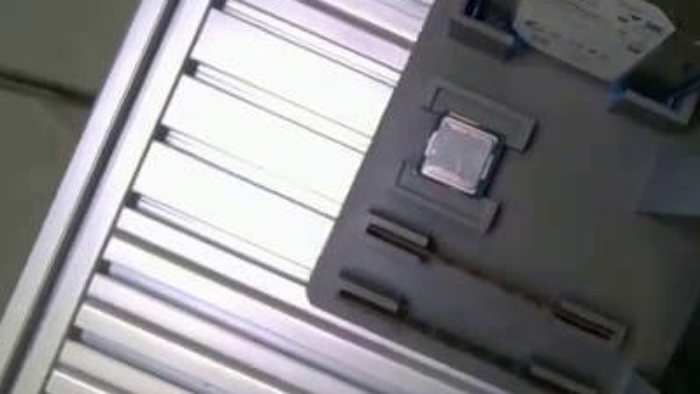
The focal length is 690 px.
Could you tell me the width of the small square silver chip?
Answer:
About 1.4 inches
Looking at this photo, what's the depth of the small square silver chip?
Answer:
About 14.0 inches
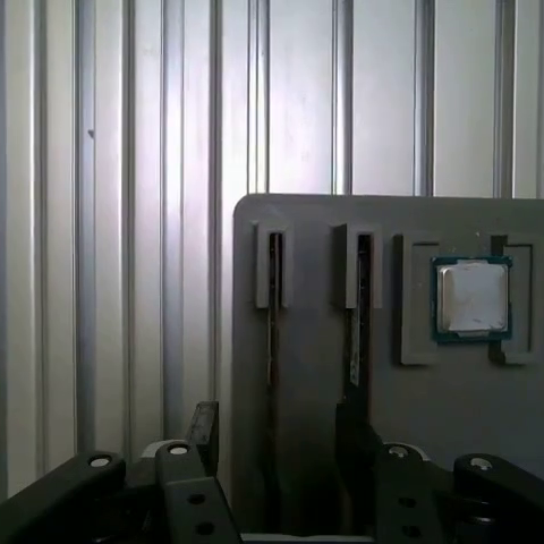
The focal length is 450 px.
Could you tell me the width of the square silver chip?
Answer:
About 1.3 inches
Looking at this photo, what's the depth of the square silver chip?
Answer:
About 7.6 inches
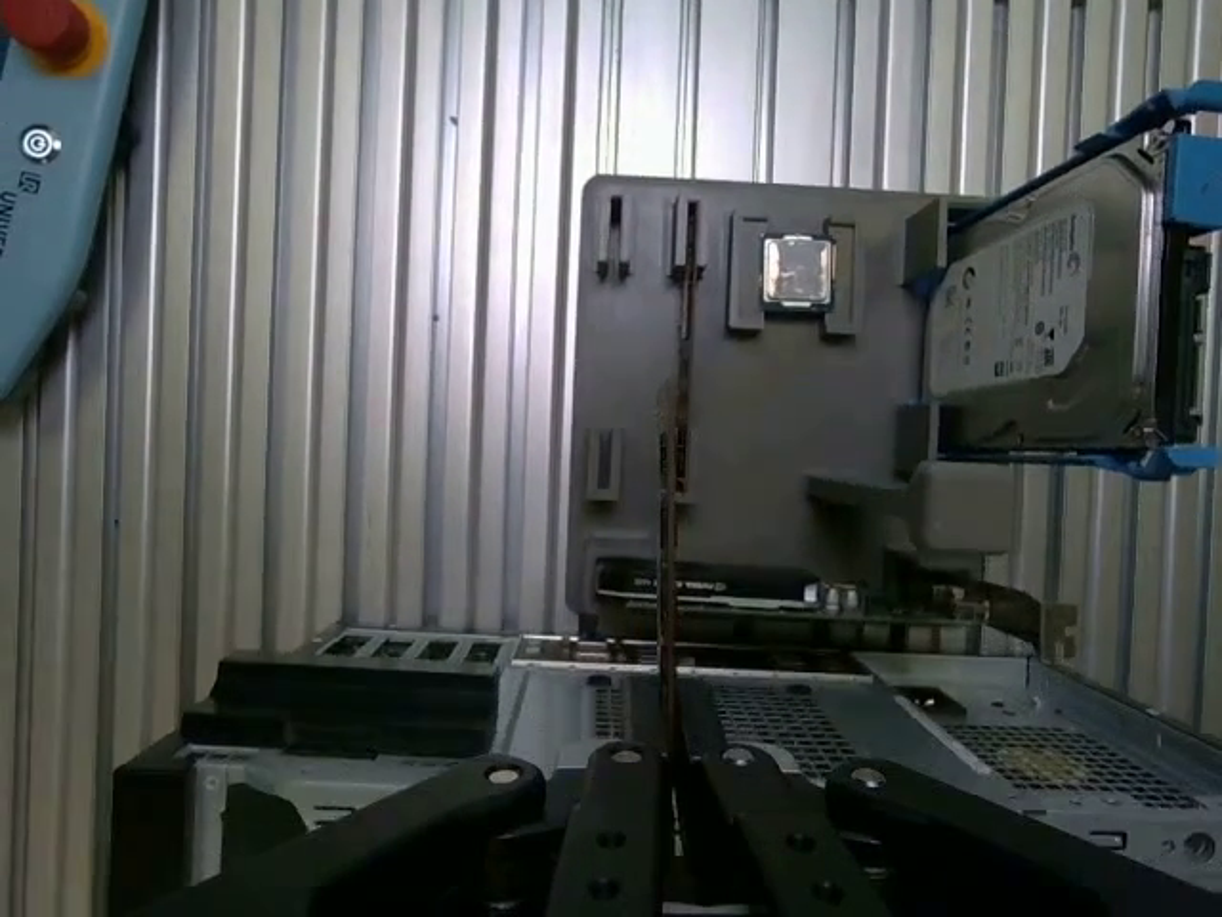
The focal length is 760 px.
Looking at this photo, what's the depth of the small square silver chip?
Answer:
About 14.1 inches
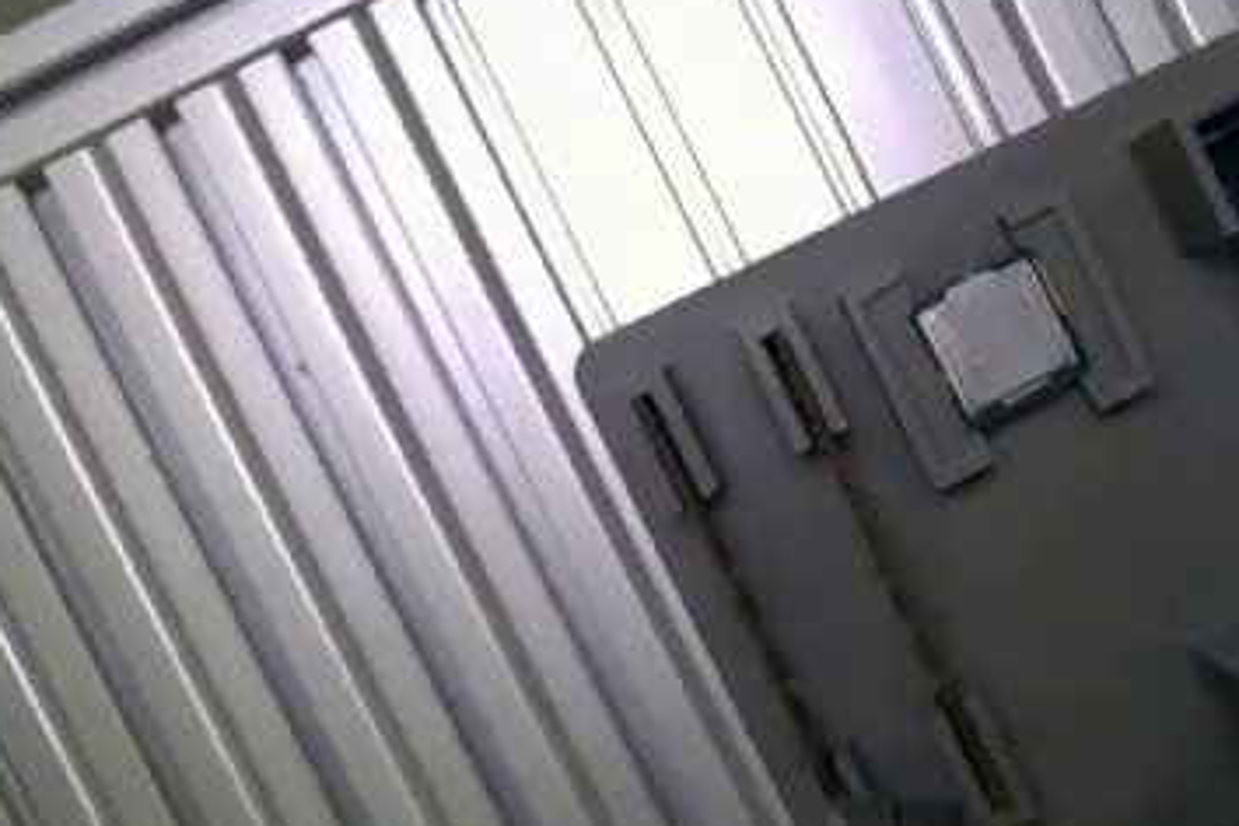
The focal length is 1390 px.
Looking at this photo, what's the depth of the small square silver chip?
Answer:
About 14.0 inches
